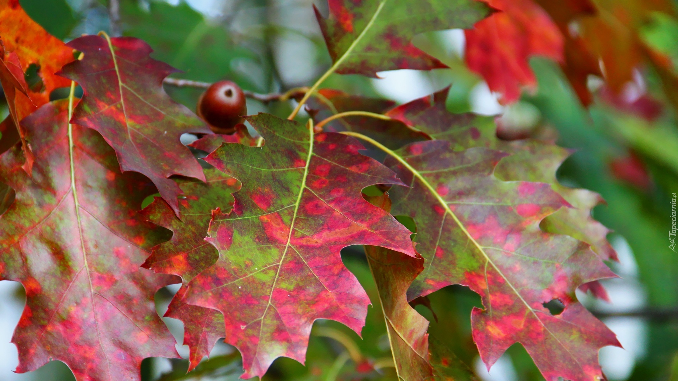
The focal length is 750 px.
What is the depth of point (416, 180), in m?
0.28
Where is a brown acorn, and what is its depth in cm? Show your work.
Pixel: (222, 107)
Edges: (219, 133), (225, 80)
Size in the image = √((225 - 219)² + (133 - 80)²) = 53 px
Real size ≈ 2.0 cm
Depth = focal length · real size / size in the image = 750 · 2.0 / 53 = 28.3 cm
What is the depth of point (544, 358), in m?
0.25
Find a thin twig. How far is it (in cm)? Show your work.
Pixel: (248, 93)
Edges: (163, 81), (299, 96)
Size in the image = √((299 - 163)² + (96 - 81)²) = 137 px
Real size ≈ 5.8 cm
Depth = focal length · real size / size in the image = 750 · 5.8 / 137 = 31.8 cm
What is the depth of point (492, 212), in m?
0.27
